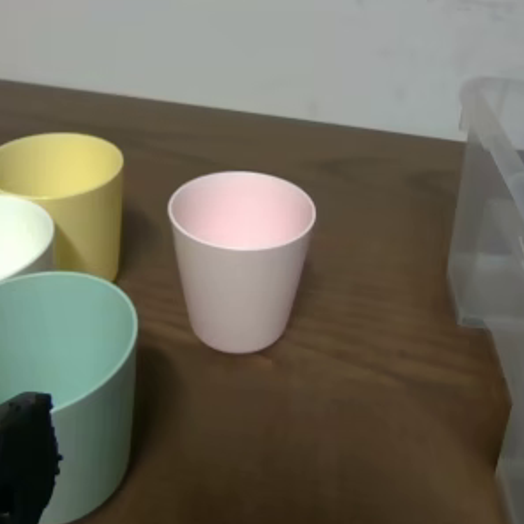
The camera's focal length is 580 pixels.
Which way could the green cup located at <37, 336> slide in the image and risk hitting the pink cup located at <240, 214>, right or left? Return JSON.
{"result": "right"}
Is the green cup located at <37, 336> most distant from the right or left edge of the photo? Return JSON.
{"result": "right"}
